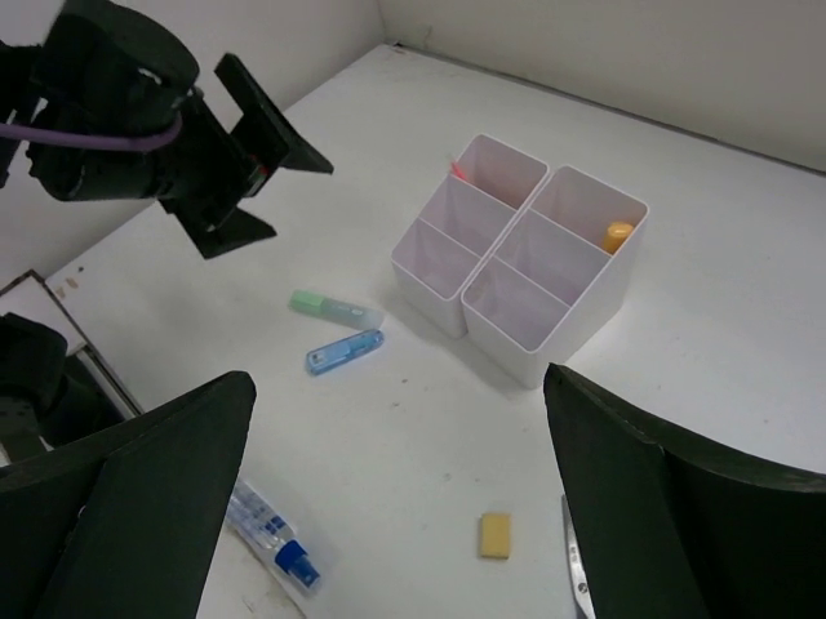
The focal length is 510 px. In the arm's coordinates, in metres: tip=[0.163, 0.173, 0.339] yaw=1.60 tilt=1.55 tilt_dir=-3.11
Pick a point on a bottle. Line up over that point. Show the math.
Bottle: pixel (265, 531)
Going straight down, the gripper lands at: (484, 590)
Error right in the image ~ -0.183 m
Error up in the image ~ 0.049 m
Image right, in the arm's axes = (cos(yaw), sin(yaw)) = (cos(1.60), sin(1.60)) = (-0.029, 1.000)
Image up, in the arm's axes = (-sin(yaw), cos(yaw)) = (-1.000, -0.029)
Move = error right * image right + error up * image up = -0.183 * (-0.029, 1.000) + 0.049 * (-1.000, -0.029) = (-0.044, -0.184) m
New position = tip + move = (0.163, 0.173) + (-0.044, -0.184) = (0.119, -0.011) m
Distance to move = sqrt((-0.044)**2 + (-0.184)**2) = 0.189 m
Already lined up (within 0.02 m)? 0.189 >= 0.02, so no
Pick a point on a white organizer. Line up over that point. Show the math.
White organizer: pixel (500, 261)
Going straight down, the gripper lands at: (484, 590)
Error right in the image ~ 0.044 m
Error up in the image ~ 0.252 m
Image right, in the arm's axes = (cos(yaw), sin(yaw)) = (cos(1.60), sin(1.60)) = (-0.029, 1.000)
Image up, in the arm's axes = (-sin(yaw), cos(yaw)) = (-1.000, -0.029)
Move = error right * image right + error up * image up = 0.044 * (-0.029, 1.000) + 0.252 * (-1.000, -0.029) = (-0.253, 0.037) m
New position = tip + move = (0.163, 0.173) + (-0.253, 0.037) = (-0.090, 0.210) m
Distance to move = sqrt((-0.253)**2 + 0.037**2) = 0.256 m
Already lined up (within 0.02 m)? 0.256 >= 0.02, so no
